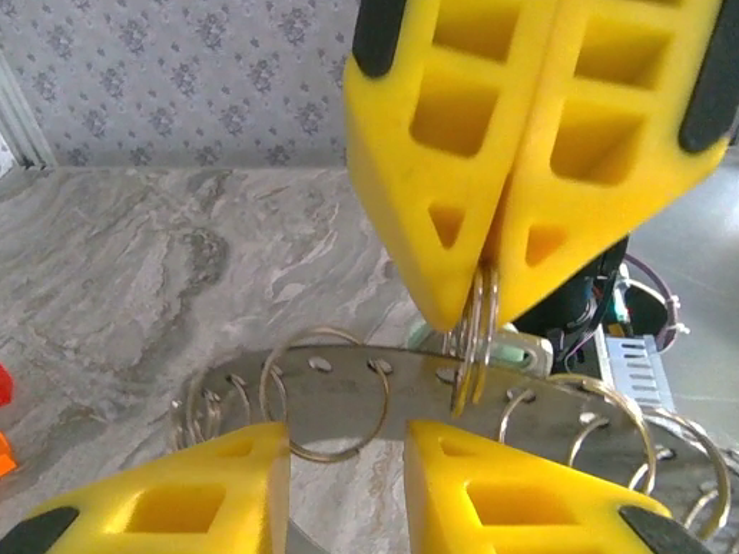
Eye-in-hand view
the flat metal strip at <423, 392> lateral offset from jaws (m; count right as positive)	0.015
the flat metal strip at <423, 392> ahead of fingertips along the gripper's pointing direction (m)	0.015
